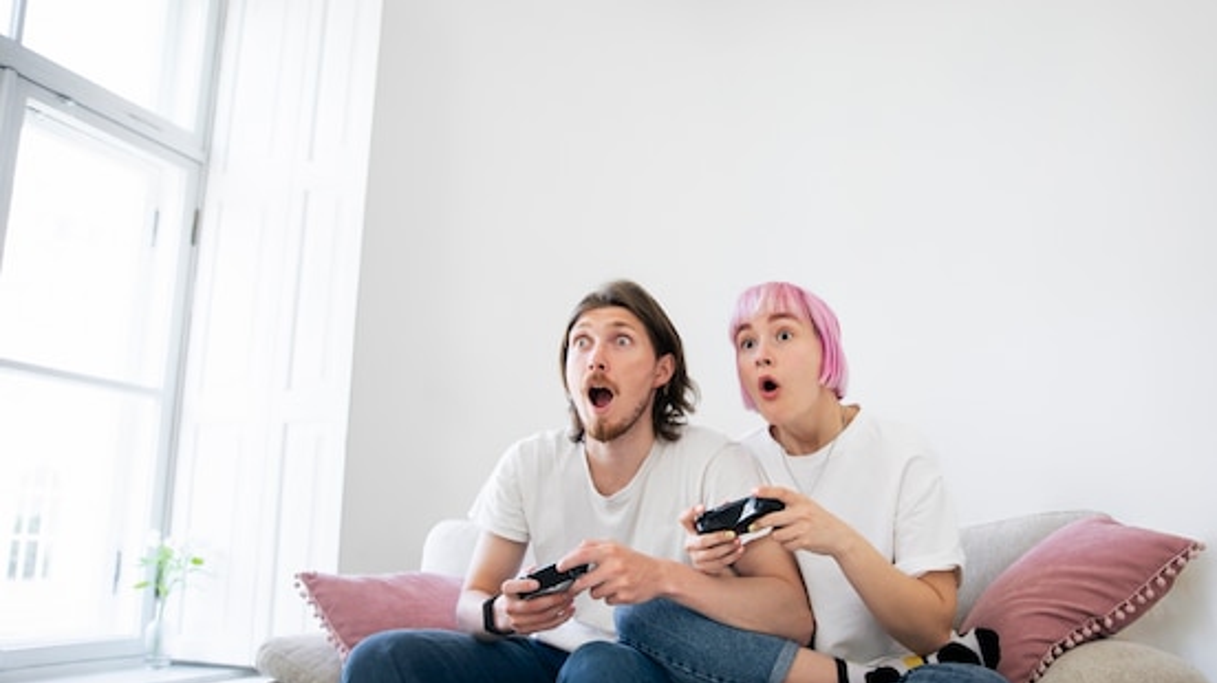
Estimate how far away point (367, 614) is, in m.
1.705
